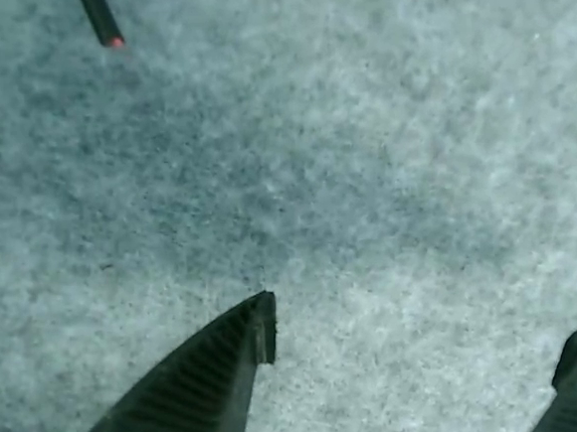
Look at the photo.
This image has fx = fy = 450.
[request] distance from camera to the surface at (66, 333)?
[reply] Close to 5 inches.
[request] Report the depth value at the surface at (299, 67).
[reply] 5 inches.
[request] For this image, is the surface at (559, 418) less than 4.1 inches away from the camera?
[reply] Yes
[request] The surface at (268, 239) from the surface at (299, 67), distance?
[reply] Close to 2 inches.
